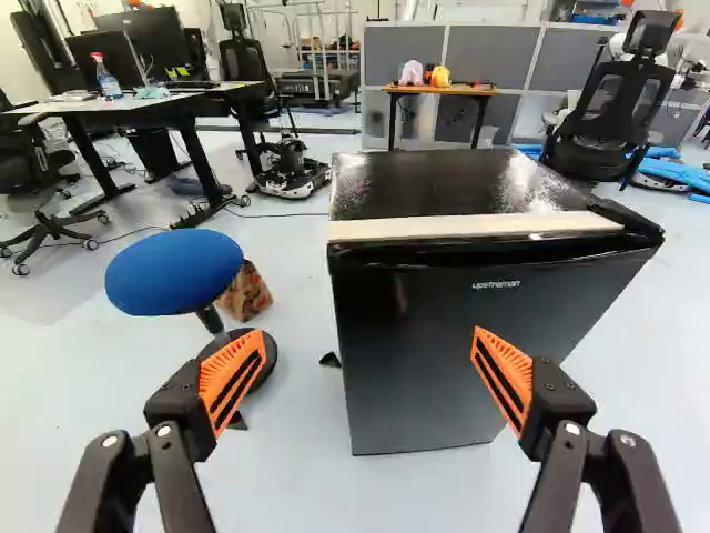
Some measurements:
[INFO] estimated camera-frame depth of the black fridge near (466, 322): 0.425 metres
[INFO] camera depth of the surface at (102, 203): 2.212 metres
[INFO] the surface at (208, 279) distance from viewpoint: 0.617 metres
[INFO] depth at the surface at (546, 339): 0.479 metres
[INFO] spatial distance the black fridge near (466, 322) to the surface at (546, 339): 0.179 metres
